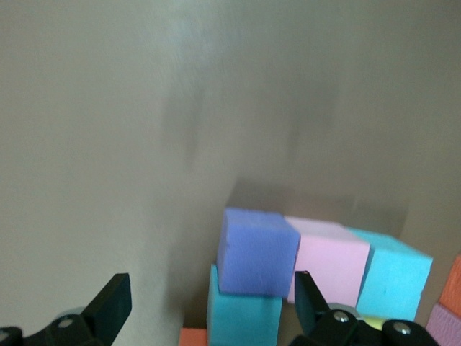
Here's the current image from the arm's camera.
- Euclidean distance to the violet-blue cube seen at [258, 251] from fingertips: 7 cm
